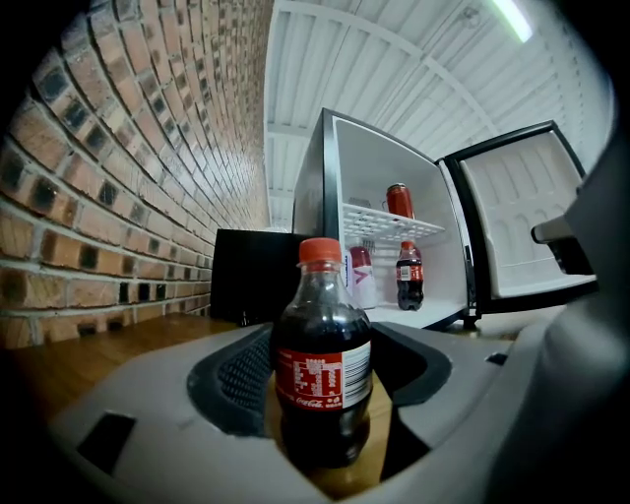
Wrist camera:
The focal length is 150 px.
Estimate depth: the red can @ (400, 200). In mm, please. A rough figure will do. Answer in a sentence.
The camera is separated from the red can @ (400, 200) by 340 mm.
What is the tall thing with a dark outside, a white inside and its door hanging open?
a small fridge
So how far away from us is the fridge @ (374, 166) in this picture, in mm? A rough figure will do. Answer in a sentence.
Along the camera's viewing axis, the fridge @ (374, 166) is 381 mm out.
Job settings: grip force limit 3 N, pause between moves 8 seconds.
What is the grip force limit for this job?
The grip force limit is 3 N.
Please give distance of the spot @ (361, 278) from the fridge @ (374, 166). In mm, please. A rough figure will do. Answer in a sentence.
Going straight from the spot @ (361, 278) to the fridge @ (374, 166) covers 317 mm.
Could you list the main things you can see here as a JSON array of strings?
["cola bottle in front", "open fridge", "cola bottle in the fridge", "red can on the fridge shelf", "white and pink container", "brick wall", "wooden surface", "black box-like object", "ceiling light", "gripper"]
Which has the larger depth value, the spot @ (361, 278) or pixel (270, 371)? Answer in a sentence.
Ranking the spot @ (361, 278) and pixel (270, 371) by depth, the farther comes out as the spot @ (361, 278).
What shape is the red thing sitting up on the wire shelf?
a cylinder
